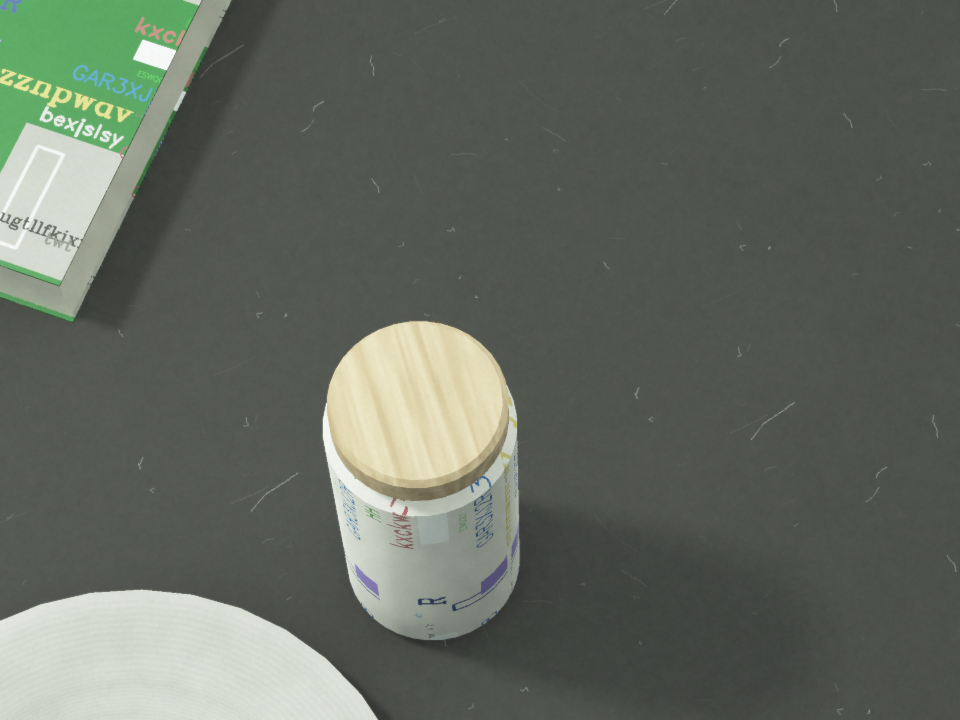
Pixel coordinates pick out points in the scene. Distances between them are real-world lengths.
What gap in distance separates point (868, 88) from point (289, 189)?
0.777ft

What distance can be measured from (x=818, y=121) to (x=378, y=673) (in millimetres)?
288

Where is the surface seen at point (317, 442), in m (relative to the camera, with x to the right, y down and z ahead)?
(-0.062, 0.031, 1.022)

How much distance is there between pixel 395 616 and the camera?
96.6 cm

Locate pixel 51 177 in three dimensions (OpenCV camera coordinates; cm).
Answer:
(-16.5, -7.0, 103.5)

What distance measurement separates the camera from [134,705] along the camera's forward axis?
0.97 metres

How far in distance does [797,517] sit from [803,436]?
3.3 centimetres

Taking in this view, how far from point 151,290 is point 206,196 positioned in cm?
4.6

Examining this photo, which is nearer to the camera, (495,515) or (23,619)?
(495,515)

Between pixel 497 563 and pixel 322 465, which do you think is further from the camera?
pixel 322 465

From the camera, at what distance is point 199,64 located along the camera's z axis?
1092mm

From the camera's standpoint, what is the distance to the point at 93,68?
3.462 feet

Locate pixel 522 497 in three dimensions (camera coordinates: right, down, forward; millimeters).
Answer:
(16, 52, 1011)

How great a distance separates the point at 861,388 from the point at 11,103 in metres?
0.35

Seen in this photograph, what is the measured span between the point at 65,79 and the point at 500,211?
0.587ft

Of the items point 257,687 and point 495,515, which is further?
point 257,687

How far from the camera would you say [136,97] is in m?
1.05

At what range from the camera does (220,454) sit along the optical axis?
40.20 inches

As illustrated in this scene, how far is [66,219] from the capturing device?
1.03m

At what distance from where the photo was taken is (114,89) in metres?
1.05

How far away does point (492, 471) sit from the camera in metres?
0.87
